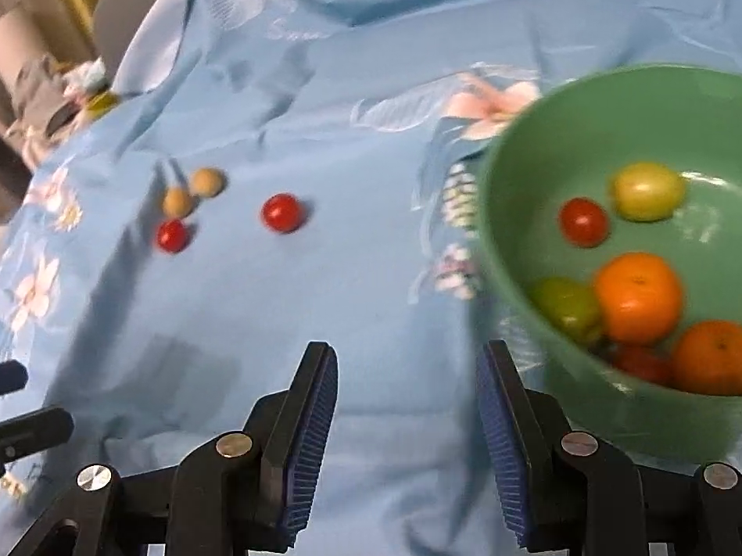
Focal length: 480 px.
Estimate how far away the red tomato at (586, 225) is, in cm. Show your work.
Actual size ≈ 3.0 cm
Edges: (564, 203), (602, 241)
Apparent size = sqrt((602 - 564)^2 + (241 - 203)^2) = 54 px
Distance from the camera = focal length * actual size / apparent size = 480 * 3.0 / 54 = 26.7 cm
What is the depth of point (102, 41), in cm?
66.7
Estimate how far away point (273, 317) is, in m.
0.291
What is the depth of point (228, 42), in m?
0.587
